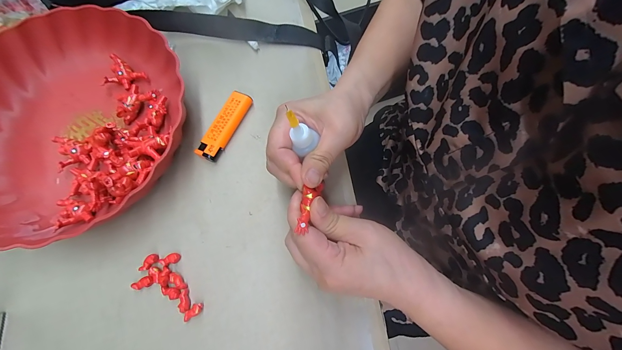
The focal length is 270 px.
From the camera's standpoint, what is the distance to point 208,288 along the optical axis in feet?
0.78

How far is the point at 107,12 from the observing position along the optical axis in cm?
28.4

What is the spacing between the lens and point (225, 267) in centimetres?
24.4

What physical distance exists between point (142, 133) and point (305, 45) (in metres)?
0.21

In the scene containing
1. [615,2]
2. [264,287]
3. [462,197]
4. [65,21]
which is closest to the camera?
[615,2]

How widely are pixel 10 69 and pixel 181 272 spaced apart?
0.30m

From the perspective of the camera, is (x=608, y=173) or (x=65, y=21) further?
(x=65, y=21)

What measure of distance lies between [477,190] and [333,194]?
124 mm

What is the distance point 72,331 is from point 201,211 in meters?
0.15

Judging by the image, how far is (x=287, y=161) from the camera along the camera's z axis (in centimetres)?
20.9

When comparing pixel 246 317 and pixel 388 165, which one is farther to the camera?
pixel 388 165

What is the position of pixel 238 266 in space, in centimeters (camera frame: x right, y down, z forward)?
(-6.6, 8.3, 24.2)

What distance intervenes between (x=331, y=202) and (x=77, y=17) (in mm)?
340

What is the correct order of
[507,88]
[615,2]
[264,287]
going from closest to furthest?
[615,2]
[507,88]
[264,287]

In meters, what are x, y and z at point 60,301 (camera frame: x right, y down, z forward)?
(-0.227, 0.115, 0.241)

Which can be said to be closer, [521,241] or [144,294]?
[521,241]

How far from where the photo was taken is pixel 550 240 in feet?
0.53

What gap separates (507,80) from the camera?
0.531 ft

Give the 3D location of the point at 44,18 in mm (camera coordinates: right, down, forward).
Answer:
(-289, -170, 288)

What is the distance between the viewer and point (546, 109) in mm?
154

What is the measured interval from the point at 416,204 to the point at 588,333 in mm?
138

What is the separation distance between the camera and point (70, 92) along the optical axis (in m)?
0.31

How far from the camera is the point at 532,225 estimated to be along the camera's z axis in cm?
16.4
